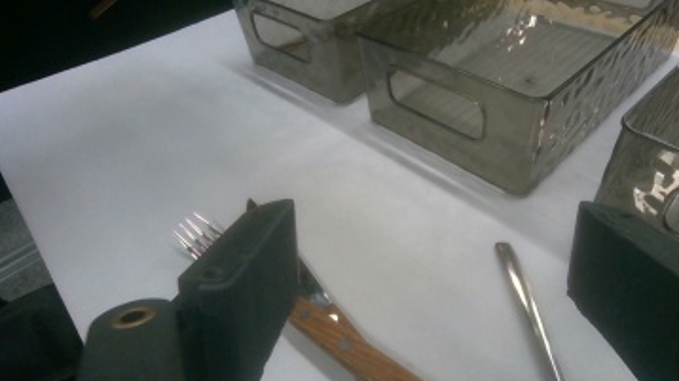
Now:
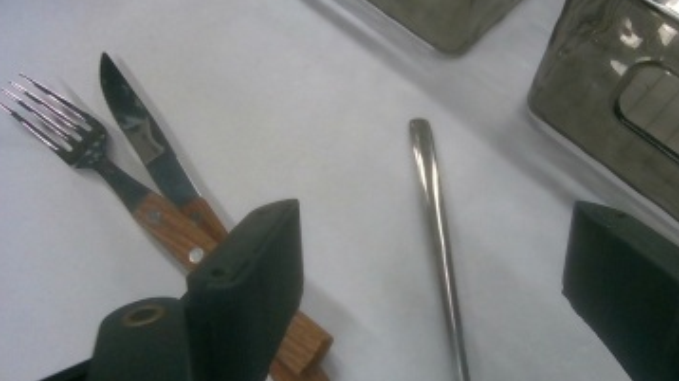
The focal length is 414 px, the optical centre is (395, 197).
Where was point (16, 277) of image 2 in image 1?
hidden
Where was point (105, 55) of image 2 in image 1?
[250, 200]
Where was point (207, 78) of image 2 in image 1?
[329, 216]
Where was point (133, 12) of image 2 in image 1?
[269, 171]
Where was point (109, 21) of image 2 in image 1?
[250, 178]
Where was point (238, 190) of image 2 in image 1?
[360, 299]
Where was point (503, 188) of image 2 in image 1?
hidden
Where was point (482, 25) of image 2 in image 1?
[541, 174]
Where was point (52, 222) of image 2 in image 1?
hidden
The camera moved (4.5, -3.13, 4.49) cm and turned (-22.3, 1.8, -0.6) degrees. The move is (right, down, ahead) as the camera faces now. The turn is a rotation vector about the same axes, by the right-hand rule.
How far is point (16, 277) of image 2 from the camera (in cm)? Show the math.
Same point in image 1: hidden, so can't triangulate
Depth ≈ 17.6 cm
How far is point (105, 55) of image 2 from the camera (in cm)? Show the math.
Same point in image 1: (250, 200)
Lens distortion: small
With the camera's turn undone = (250, 200) rotated by (22.3, -1.8, 0.6) degrees = (224, 28)
Shift in x = 224 - 105 = 119 px
Pixels from centre = 224 - 395 = -171 px
Depth = (focal length · move right - pixels from centre · move ahead) / shift = (414 · 4.5 - (-171) · 4.49) / 119 = (1863 - (-767.79)) / 119 = 2630.79 / 119 = 22.1 cm
